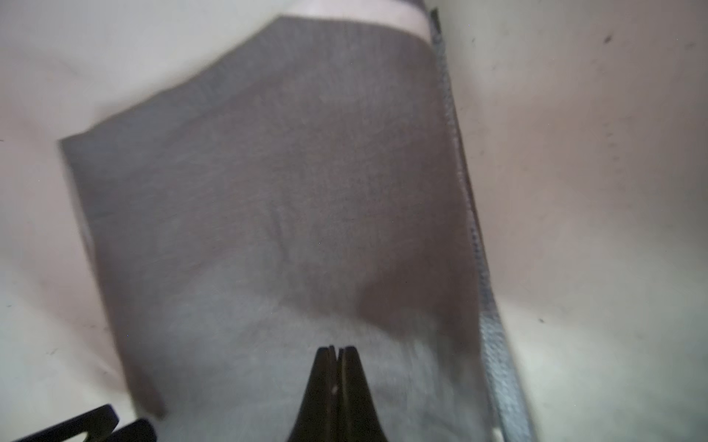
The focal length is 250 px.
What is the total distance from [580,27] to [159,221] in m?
0.202

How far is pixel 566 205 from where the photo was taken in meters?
0.104

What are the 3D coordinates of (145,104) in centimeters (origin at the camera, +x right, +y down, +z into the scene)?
(-10.6, -5.8, 13.2)

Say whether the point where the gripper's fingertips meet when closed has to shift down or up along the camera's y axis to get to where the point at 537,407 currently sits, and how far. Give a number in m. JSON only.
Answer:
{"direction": "down", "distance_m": 0.030}

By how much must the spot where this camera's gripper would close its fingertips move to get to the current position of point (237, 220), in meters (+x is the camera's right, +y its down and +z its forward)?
(-0.050, -0.051, 0.020)

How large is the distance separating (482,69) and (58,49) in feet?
0.815

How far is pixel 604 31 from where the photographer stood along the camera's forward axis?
0.095 metres

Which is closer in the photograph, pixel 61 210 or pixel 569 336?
pixel 569 336

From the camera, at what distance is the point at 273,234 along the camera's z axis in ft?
0.369

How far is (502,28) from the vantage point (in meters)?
0.102

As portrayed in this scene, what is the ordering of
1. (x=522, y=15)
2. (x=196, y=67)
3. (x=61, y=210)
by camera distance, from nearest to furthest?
1. (x=522, y=15)
2. (x=196, y=67)
3. (x=61, y=210)

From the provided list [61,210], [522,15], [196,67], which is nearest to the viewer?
[522,15]

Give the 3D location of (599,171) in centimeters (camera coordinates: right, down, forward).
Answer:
(10.3, -1.8, 10.0)

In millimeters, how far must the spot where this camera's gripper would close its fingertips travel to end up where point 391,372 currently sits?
36

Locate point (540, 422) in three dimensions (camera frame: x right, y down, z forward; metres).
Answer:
(0.091, 0.087, 0.115)

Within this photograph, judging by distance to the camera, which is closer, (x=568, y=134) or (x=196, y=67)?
(x=568, y=134)

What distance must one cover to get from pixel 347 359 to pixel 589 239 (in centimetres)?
10.9

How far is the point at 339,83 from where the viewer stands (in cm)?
9.6

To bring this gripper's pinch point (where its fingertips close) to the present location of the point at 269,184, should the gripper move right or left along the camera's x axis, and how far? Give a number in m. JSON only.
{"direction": "left", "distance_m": 0.033}

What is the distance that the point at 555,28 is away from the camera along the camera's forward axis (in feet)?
0.323

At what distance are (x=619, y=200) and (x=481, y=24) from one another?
0.087 m

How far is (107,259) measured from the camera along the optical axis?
0.143m

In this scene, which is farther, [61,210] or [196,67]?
[61,210]

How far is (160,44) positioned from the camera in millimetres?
135

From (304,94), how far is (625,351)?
166 millimetres

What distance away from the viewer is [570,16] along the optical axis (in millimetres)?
97

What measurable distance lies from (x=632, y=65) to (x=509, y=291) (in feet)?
0.308
